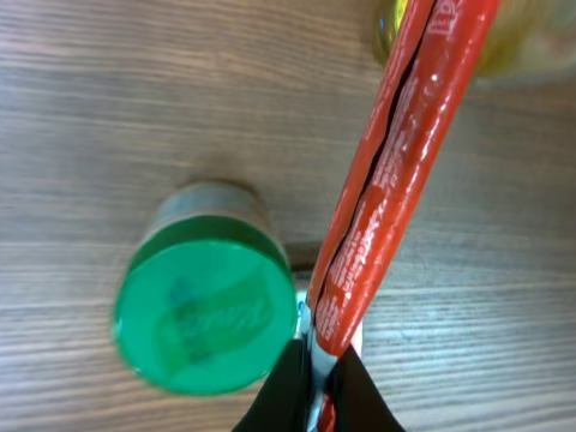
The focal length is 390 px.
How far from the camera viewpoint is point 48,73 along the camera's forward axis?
18.4 centimetres

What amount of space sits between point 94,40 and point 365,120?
0.446 feet

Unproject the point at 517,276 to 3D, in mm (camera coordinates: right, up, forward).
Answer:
(163, -43, 262)

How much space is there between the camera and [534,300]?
0.27 m

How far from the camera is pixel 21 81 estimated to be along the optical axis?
0.602 ft

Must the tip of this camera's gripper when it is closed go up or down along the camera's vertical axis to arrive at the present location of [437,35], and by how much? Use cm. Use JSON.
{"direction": "up", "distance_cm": 6.5}

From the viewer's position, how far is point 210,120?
20.0 centimetres

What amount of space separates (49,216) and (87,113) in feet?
0.18

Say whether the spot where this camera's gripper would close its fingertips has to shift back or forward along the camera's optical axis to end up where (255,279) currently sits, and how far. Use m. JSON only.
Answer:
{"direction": "forward", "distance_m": 0.048}

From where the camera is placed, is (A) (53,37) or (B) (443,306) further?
(B) (443,306)

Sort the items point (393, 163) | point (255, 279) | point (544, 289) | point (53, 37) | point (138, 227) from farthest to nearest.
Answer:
1. point (544, 289)
2. point (138, 227)
3. point (53, 37)
4. point (255, 279)
5. point (393, 163)

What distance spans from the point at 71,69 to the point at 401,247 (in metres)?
0.20

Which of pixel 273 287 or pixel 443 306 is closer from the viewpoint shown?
pixel 273 287

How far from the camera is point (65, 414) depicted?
0.24m

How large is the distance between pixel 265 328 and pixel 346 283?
81 mm

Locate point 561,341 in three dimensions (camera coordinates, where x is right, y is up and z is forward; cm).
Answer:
(21.8, -10.0, 29.1)

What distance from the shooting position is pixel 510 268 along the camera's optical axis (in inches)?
10.20

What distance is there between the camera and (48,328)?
0.22 m

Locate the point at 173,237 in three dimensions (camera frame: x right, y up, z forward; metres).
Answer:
(-0.040, -0.007, 0.142)

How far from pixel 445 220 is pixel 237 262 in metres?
0.15

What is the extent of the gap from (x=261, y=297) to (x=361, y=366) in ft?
0.24

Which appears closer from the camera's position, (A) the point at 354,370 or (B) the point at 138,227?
(A) the point at 354,370

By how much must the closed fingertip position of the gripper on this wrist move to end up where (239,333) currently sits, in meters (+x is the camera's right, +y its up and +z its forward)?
(-0.025, -0.008, 0.051)

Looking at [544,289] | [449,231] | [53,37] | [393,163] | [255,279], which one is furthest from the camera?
[544,289]

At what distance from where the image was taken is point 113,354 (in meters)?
0.23

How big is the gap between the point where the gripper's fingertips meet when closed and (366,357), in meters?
0.19

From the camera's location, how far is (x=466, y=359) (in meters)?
0.28
